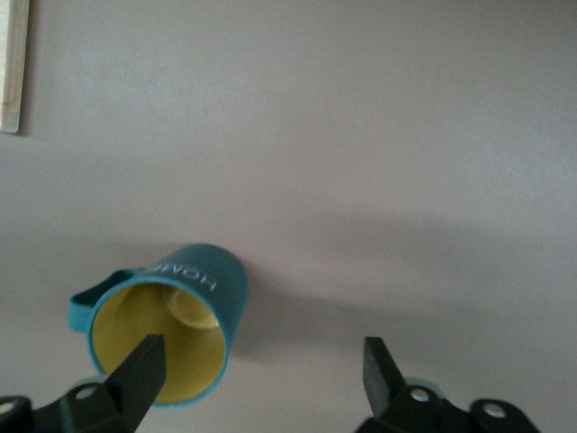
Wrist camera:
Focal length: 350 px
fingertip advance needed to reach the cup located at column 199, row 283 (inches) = 1.7
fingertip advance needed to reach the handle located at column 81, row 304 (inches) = 2.1
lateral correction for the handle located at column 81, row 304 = left
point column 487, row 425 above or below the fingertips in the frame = below
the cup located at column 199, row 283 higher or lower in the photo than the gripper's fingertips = higher
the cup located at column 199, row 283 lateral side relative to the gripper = left
